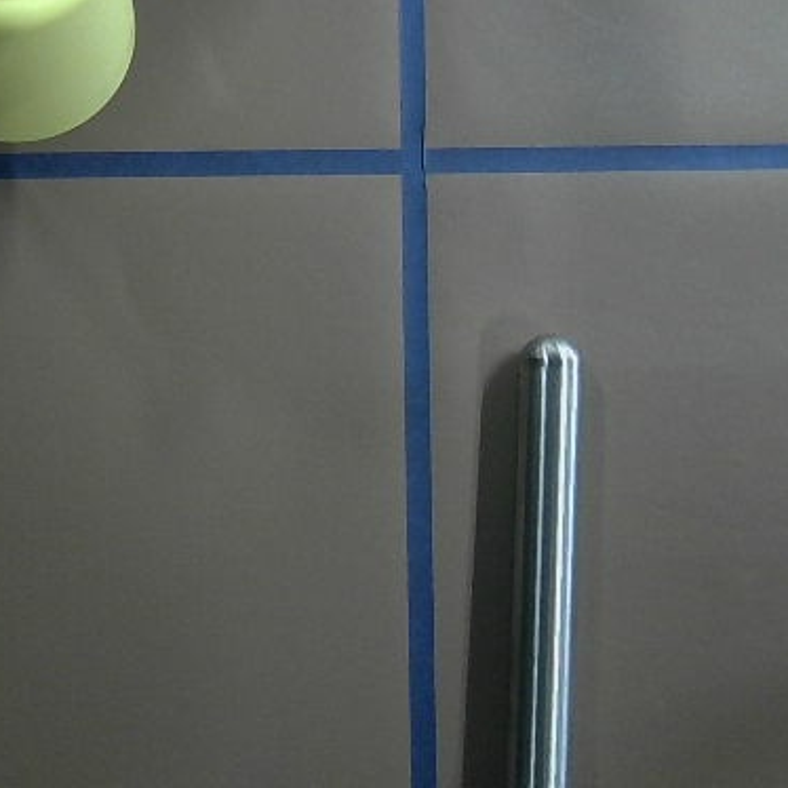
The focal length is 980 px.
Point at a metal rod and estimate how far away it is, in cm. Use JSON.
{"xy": [548, 371], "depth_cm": 36.2}
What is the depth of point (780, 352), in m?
0.380
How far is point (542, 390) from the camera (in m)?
0.363
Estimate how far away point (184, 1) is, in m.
0.375
